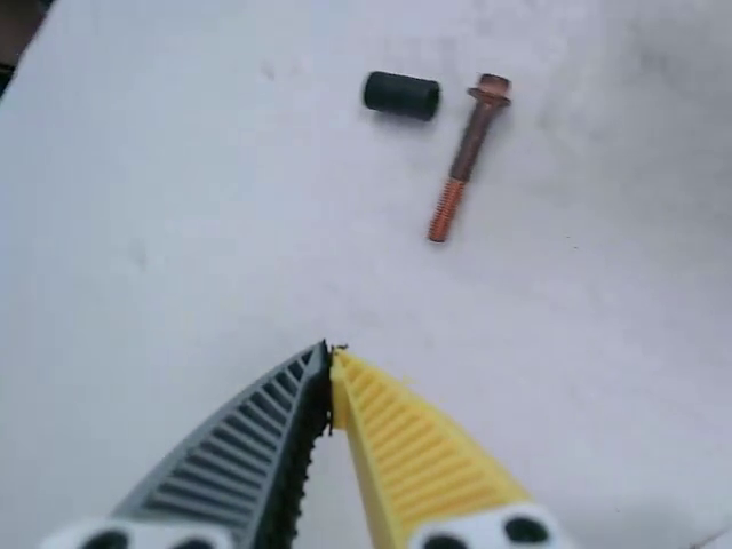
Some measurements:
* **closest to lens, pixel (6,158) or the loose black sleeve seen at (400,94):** The loose black sleeve seen at (400,94).
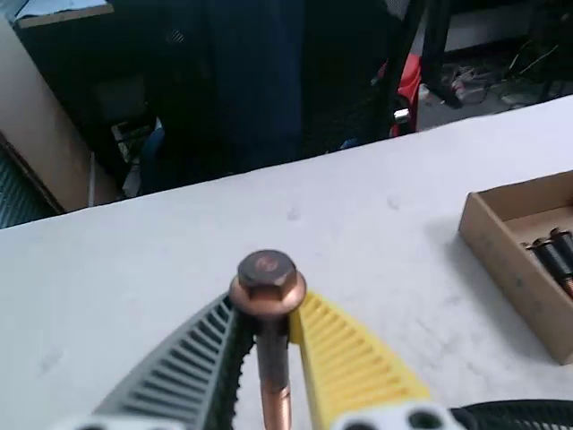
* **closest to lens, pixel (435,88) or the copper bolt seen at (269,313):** The copper bolt seen at (269,313).
